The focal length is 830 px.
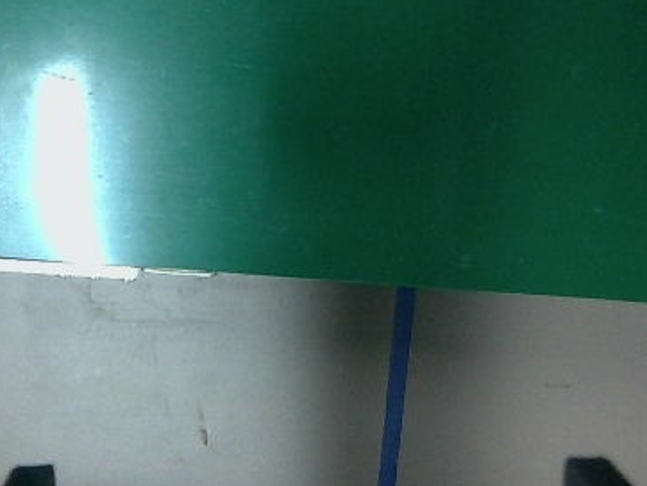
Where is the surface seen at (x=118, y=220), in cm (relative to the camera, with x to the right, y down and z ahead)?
(-8.9, -1.0, 35.6)

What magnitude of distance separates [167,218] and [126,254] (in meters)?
0.024

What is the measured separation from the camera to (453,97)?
356 millimetres

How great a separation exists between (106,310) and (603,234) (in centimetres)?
24.7

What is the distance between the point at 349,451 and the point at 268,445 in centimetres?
4.4

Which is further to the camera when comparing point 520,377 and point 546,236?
point 520,377

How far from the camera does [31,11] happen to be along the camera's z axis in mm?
329

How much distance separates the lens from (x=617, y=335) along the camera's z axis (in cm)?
46.1

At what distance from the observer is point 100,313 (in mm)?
435

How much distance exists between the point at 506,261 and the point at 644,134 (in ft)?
0.261

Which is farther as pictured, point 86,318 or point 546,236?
point 86,318

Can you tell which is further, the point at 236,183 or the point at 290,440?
the point at 290,440

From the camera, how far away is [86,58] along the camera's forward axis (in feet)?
1.104

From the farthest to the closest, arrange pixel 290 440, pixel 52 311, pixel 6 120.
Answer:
pixel 290 440, pixel 52 311, pixel 6 120

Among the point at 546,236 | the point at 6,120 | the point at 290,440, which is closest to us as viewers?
the point at 6,120

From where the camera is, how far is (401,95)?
0.353 m

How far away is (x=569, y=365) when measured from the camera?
464 mm

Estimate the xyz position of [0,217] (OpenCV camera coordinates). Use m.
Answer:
(-0.141, -0.011, 0.351)

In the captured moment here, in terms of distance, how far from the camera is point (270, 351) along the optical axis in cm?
44.8

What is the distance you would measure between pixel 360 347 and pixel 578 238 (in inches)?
5.21

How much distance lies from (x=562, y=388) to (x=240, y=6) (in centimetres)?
27.3

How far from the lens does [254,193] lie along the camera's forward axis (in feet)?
1.175

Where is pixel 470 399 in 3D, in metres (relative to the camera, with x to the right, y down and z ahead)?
(0.079, 0.084, 0.465)
